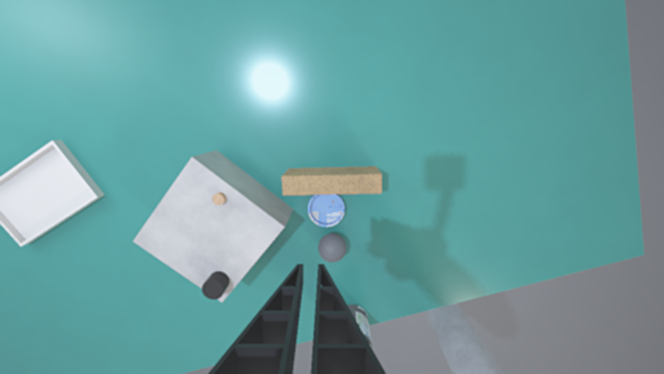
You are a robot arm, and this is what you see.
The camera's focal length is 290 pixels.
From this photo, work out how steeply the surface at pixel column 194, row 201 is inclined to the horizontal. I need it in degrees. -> 0
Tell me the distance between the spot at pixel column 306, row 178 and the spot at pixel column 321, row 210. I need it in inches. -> 3.4
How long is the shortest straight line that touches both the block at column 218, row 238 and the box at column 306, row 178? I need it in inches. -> 1.1
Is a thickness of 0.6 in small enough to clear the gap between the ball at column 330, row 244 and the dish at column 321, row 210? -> no
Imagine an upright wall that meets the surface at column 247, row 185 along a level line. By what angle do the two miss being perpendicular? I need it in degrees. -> 90
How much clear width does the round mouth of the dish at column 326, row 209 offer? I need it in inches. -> 2.0
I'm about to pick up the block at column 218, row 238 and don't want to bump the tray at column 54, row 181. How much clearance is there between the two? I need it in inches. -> 3.9
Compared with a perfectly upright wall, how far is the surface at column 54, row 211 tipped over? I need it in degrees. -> 90
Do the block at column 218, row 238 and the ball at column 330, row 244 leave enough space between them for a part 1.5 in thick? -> yes
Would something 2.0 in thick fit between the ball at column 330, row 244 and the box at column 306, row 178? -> yes
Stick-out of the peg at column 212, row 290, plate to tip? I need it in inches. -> 0.9
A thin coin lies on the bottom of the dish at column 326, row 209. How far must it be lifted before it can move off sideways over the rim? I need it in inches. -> 0.4
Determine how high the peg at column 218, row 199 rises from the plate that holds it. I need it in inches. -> 0.3
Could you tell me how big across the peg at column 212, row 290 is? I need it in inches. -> 1.1
